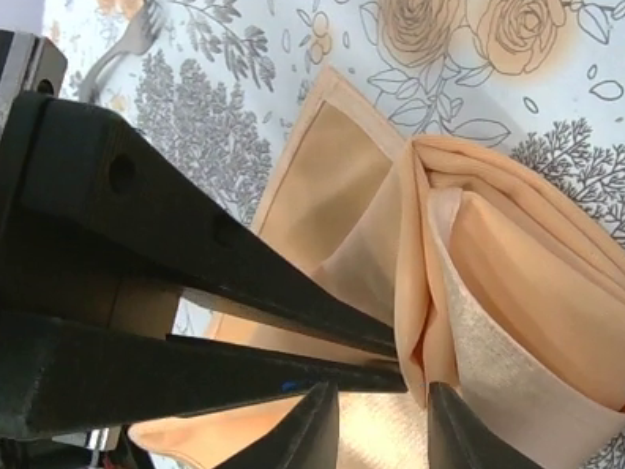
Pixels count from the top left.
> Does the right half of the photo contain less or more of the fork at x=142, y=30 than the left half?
less
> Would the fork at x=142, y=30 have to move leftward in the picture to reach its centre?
no
